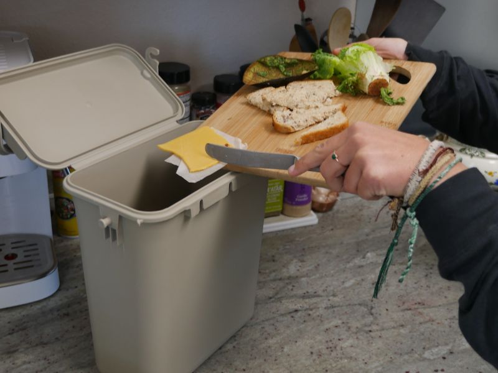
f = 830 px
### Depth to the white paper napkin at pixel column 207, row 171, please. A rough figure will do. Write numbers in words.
one hundred nine centimetres

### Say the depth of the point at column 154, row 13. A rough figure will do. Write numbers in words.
one hundred forty-three centimetres

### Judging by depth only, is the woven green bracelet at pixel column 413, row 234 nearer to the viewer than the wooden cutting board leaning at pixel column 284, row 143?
yes

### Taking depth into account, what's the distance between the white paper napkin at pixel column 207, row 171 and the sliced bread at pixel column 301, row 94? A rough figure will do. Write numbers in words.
twenty-two centimetres

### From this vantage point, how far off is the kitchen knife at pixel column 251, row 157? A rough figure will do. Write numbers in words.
one hundred four centimetres

